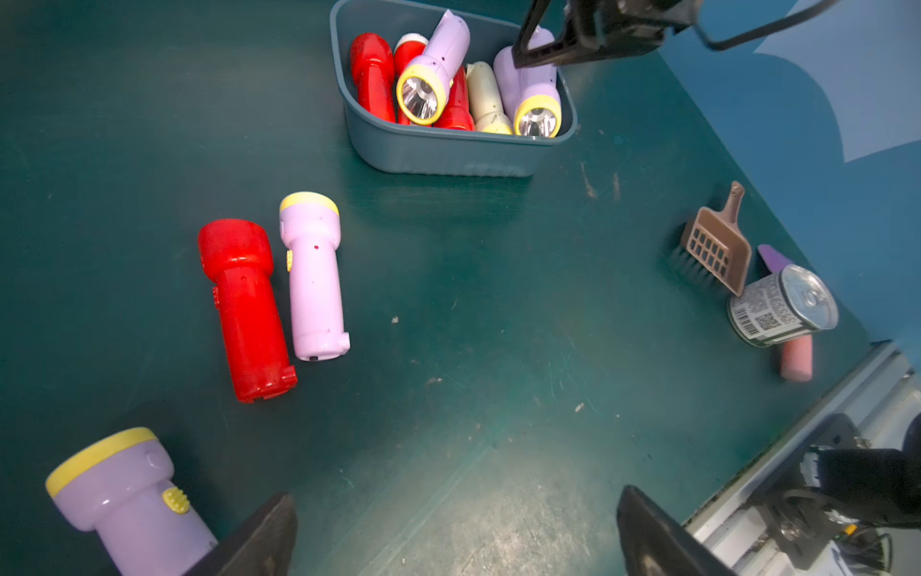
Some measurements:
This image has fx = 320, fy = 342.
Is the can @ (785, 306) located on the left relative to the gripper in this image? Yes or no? No
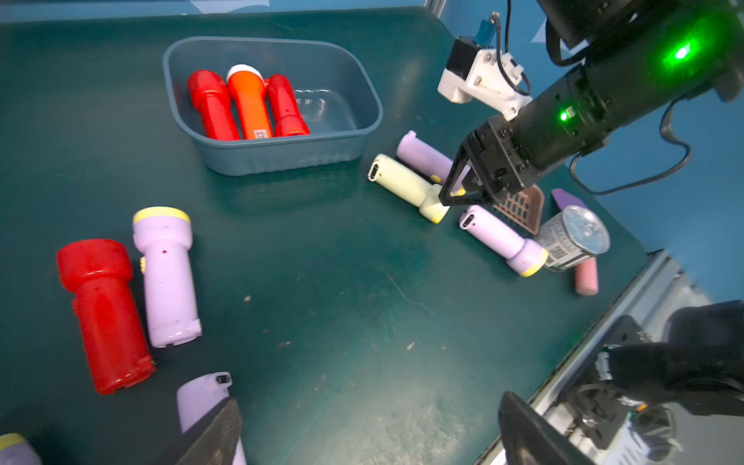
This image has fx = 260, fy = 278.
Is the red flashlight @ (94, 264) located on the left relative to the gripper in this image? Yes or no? Yes
